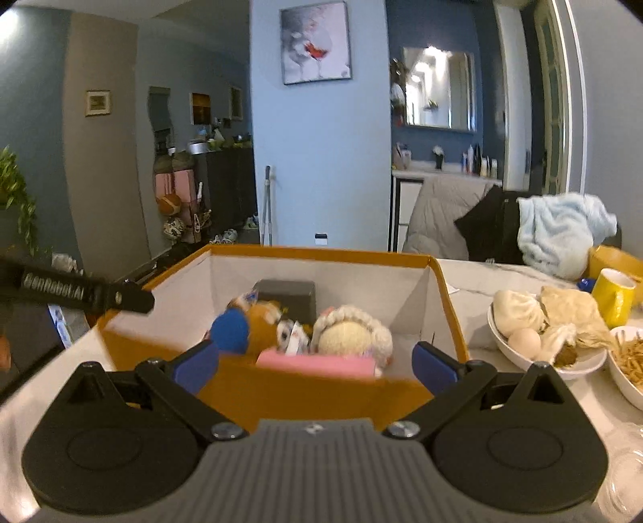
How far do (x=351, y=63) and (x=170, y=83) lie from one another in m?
1.928

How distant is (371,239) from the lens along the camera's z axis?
205.1 cm

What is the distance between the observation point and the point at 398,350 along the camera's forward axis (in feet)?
1.166

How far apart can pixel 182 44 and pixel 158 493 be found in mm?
3573

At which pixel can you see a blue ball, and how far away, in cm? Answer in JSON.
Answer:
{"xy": [230, 330], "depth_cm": 25.1}

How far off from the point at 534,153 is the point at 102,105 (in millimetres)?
3197

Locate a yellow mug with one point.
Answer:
[613, 298]

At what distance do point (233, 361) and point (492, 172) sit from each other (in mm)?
2286

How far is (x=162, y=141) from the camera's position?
247.0 cm

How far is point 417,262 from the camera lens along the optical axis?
343 mm

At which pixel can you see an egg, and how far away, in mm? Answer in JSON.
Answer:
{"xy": [535, 334], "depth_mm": 280}

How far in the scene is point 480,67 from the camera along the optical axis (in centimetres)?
179.6

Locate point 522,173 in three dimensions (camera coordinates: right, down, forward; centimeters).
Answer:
(138.5, -67.9, 161.6)

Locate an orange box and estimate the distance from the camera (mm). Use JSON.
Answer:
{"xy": [306, 396], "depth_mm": 175}

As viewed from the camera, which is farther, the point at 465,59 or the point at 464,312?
the point at 465,59

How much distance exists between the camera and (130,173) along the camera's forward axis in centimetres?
216.0

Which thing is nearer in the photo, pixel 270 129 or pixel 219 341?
pixel 219 341

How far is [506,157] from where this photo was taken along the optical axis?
1629 mm

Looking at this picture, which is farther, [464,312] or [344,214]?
[344,214]

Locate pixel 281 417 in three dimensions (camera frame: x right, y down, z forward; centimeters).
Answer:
(-2.4, 9.8, 18.9)

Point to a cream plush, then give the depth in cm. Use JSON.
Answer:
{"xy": [352, 334], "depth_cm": 28.7}

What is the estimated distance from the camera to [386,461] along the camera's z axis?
0.047 metres

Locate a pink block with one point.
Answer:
(318, 364)
